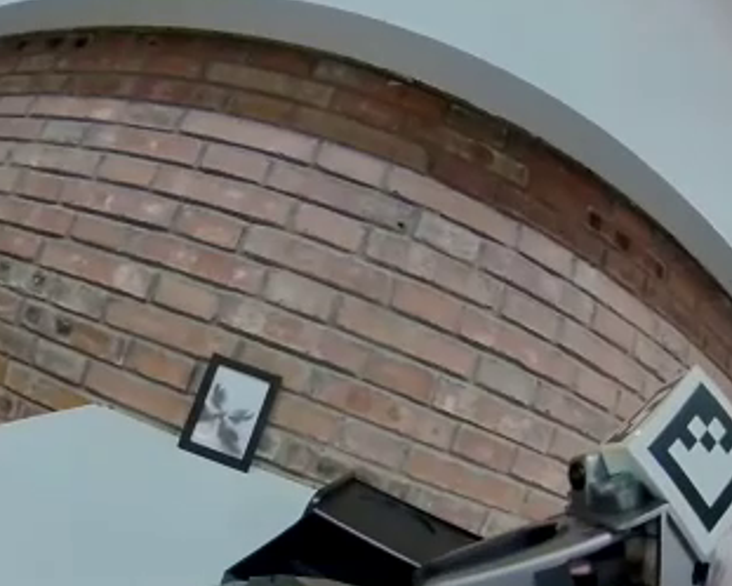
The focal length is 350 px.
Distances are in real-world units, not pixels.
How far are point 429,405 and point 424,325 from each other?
12.4cm

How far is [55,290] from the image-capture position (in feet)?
1.525

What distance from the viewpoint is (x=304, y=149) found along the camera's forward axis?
58.8 centimetres

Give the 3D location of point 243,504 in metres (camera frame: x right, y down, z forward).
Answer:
(-0.132, 0.239, 0.336)

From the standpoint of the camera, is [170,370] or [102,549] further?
[170,370]

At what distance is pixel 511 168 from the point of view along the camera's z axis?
0.653m

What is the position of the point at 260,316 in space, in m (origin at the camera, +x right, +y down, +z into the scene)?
(-0.157, 0.032, 0.522)

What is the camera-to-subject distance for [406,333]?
1.837 feet

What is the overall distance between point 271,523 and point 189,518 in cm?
10.1

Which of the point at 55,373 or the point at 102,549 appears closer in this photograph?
the point at 102,549

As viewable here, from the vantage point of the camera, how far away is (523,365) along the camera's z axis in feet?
1.936

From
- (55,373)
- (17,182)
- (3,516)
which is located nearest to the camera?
(3,516)

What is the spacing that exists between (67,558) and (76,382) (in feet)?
1.362

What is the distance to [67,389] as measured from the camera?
0.435 m

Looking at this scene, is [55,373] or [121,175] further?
[121,175]

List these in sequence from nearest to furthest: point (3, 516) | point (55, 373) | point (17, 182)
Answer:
point (3, 516) < point (55, 373) < point (17, 182)

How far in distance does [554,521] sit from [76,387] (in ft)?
2.112

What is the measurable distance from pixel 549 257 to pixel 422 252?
0.235 m

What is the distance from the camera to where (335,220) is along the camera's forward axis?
1.880 ft

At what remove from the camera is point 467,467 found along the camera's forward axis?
54.0 centimetres

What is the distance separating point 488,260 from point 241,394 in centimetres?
44.7

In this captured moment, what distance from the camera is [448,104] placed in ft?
2.145

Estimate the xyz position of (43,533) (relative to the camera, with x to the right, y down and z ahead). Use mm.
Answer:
(-223, 161, 143)
